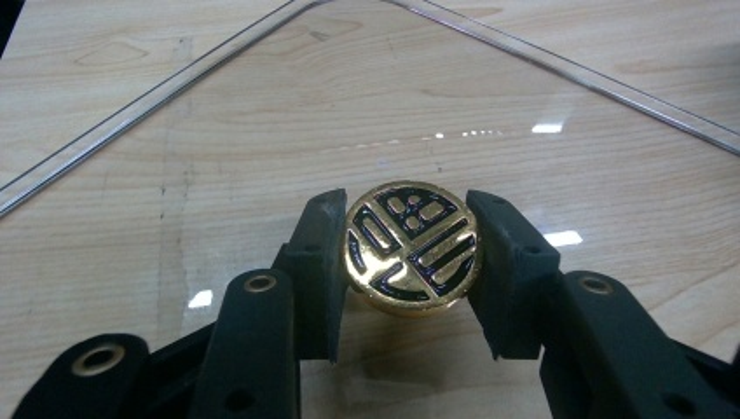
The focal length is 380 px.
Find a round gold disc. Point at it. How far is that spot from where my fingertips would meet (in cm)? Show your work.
Where the fingertips would meet: at (402, 235), depth ≈ 11.4 cm
Round gold disc: at (409, 245), depth ≈ 7.5 cm
Forward = object depth - fingertip depth = 7.5 - 11.4 = -3.9 cm
Right of the fingertips ≈ -0.2 cm
Down from the fingertips ≈ -0.1 cm
Total distance = √(forward² + right² + down²) = √((-3.9)² + (-0.2)² + (-0.1)²) = 3.9 cm
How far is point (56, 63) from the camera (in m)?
0.171
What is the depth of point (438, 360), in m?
0.106
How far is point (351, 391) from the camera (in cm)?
10.2
